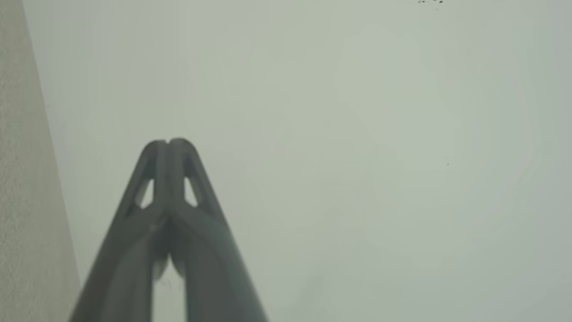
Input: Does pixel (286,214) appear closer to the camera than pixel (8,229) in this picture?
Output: nope
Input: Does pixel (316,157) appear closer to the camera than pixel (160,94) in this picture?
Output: nope
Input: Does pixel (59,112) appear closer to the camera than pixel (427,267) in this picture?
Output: yep
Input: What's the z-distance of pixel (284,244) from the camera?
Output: ~36 in
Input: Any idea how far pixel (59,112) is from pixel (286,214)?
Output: ~19 in
